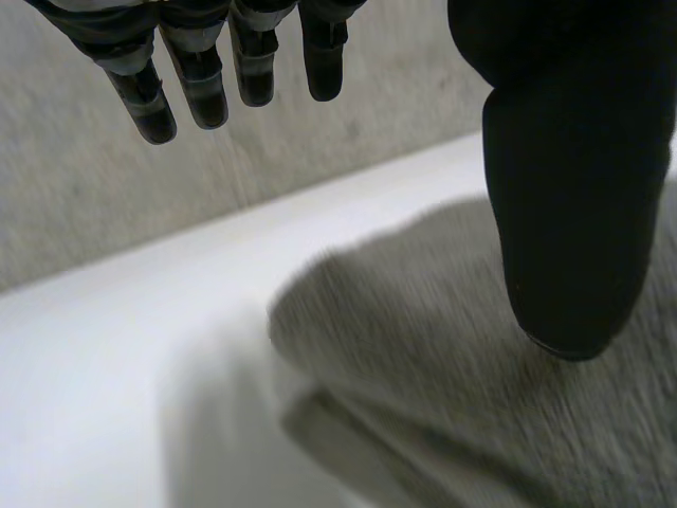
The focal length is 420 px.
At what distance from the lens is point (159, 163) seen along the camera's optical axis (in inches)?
22.80

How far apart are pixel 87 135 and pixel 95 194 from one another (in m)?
0.075

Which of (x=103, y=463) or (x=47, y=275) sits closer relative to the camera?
(x=103, y=463)

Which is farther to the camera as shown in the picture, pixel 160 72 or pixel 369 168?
pixel 369 168

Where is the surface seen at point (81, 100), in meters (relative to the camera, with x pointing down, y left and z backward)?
(-0.200, 0.327, -0.522)

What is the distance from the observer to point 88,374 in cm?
36.1

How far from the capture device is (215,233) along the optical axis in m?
0.578

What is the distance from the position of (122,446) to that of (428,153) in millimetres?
624

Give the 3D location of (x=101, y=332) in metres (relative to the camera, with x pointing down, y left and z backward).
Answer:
(0.075, 0.236, -0.408)

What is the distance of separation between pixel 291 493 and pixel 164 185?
18.53 inches

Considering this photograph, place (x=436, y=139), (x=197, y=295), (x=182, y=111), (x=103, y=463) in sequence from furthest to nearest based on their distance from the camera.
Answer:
(x=436, y=139)
(x=182, y=111)
(x=197, y=295)
(x=103, y=463)

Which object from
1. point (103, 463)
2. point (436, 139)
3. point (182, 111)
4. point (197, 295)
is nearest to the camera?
point (103, 463)

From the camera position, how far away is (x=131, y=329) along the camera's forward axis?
1.334 ft

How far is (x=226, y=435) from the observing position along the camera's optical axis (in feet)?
0.972

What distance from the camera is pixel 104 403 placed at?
1.090 ft

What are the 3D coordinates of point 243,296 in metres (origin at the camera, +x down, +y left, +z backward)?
(0.041, 0.099, -0.429)

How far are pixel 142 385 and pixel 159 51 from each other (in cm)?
43.6

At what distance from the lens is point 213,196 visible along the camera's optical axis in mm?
623

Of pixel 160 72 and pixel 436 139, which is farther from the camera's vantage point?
pixel 436 139

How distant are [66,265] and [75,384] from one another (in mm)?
271

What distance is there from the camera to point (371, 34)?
671 mm

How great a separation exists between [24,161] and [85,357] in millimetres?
295

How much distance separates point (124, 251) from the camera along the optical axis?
58.5 centimetres
